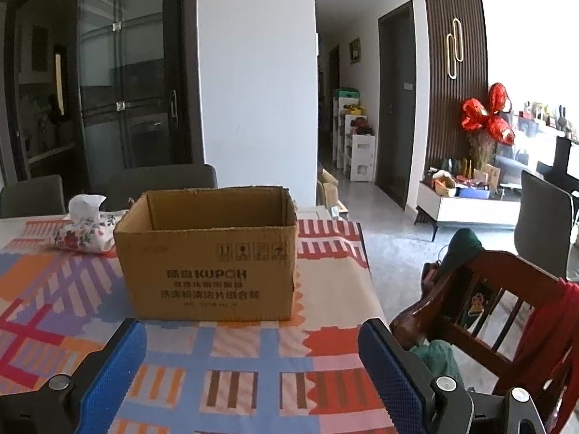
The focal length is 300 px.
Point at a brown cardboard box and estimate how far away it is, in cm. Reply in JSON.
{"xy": [198, 253], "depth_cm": 35.6}
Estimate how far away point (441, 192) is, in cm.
191.9
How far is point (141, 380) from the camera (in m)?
0.316
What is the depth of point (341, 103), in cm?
377.5
